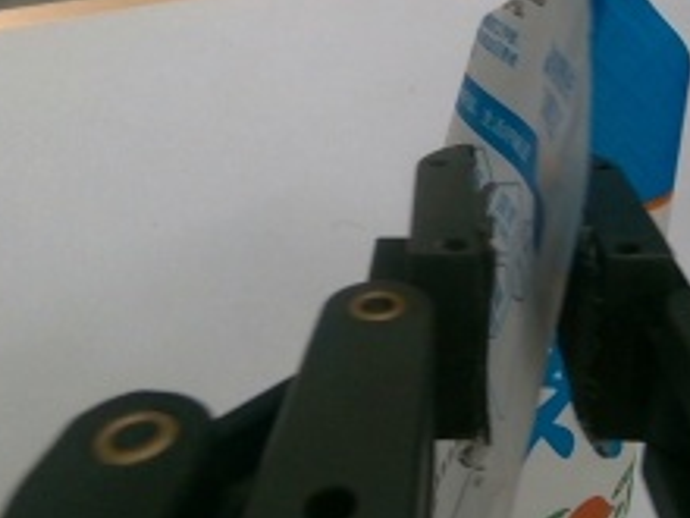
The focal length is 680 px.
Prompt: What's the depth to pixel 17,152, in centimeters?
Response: 30.2 centimeters

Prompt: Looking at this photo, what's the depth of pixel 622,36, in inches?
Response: 4.4 inches

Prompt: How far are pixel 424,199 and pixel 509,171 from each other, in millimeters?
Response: 17 millimeters

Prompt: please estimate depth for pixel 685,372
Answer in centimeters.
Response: 6.5 centimeters

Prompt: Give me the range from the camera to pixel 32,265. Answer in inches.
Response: 10.3 inches

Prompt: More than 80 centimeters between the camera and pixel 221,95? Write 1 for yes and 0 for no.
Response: 0

